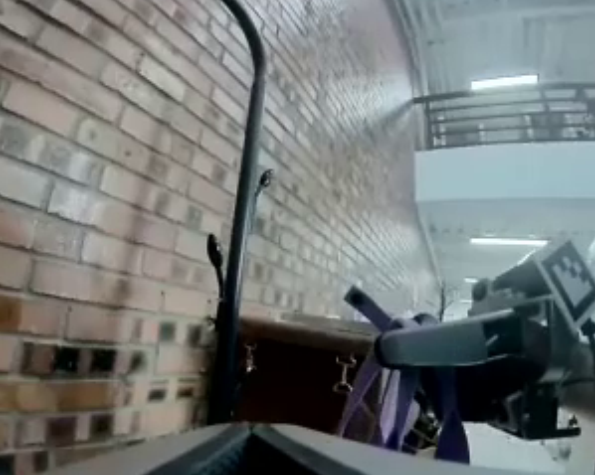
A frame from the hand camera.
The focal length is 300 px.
### Tell me the distance between point x=488, y=152 and the point at x=247, y=171. Answer in m. Return JSON.
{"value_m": 3.992}

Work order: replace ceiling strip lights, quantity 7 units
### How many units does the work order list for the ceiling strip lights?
7 units

### 0.2 m — is the point at x=247, y=171 closer than that to the camera? Return JSON.
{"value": false}

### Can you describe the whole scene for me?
A tall brick wall runs along the left, with a dark curved metal pole carrying hooks in front of it. A brown case-like object with metal clasps sits near the wall, and on the right a robotic gripper with a black and white square marker is near some purple straps. Above, there is a railed upper level and a white ceiling with bright strip lights.

### Depth reading at point x=178, y=201, in m? Return JSON.
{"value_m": 0.580}

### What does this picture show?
It shows a gripper device near purple straps and a dark metal pole, beside a brick wall in a bright indoor space with an upper level.

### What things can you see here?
Brick wall, dark metal pole with hooks, brown case-like object, purple straps, gripper device, railing, ceiling lights

